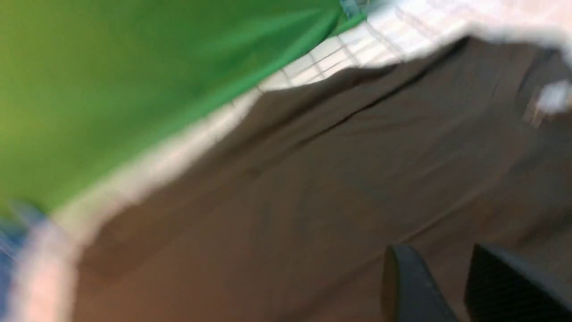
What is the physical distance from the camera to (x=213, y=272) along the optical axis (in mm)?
425

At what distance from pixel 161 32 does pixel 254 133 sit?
0.206 metres

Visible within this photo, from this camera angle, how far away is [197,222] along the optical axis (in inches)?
19.82

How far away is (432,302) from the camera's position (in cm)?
8.5

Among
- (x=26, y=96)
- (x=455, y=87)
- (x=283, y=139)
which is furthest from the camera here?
(x=26, y=96)

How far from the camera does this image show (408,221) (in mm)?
309

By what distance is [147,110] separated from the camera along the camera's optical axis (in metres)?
0.641

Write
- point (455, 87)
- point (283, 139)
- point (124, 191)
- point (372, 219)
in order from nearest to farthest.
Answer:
point (372, 219)
point (455, 87)
point (283, 139)
point (124, 191)

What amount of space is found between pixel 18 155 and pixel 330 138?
20.30 inches

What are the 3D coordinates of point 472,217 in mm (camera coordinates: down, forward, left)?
(34, 278, -122)

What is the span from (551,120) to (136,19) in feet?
1.698

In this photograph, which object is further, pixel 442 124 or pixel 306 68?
pixel 306 68

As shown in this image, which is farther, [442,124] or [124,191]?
[124,191]

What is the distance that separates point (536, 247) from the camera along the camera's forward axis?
0.784 ft

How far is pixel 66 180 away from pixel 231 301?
0.453m

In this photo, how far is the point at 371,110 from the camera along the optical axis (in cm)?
43.9

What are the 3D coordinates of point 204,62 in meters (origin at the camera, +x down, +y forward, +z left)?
(-0.161, 0.616, 0.135)

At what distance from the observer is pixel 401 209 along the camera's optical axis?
0.322 m

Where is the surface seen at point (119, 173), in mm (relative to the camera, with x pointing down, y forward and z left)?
(9, 690, 296)

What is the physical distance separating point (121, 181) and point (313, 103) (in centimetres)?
39.2

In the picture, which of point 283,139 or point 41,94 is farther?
point 41,94

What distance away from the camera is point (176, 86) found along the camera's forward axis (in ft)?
2.061

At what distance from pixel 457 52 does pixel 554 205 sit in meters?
0.226
